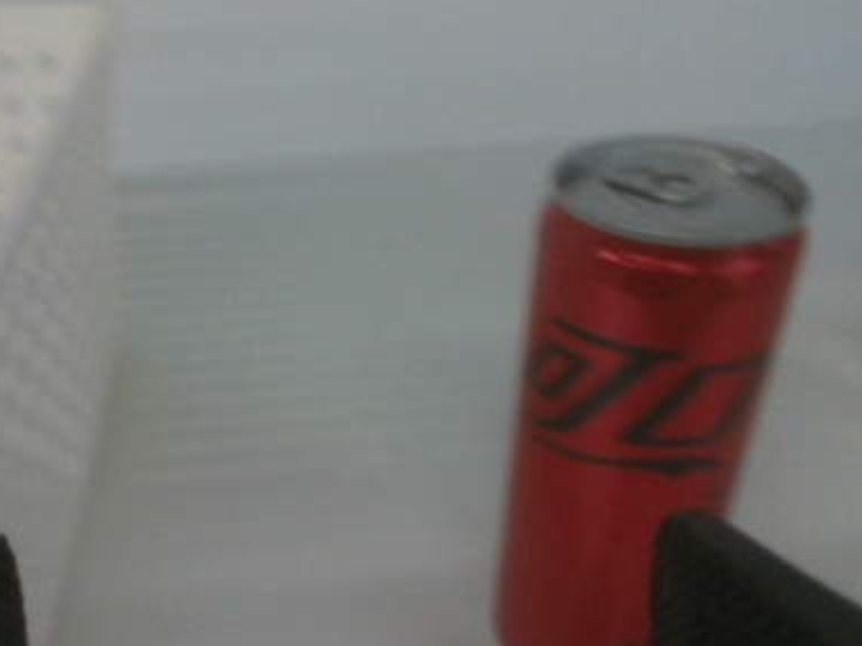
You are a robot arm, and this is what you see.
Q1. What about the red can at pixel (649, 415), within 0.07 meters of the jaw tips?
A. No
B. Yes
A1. A

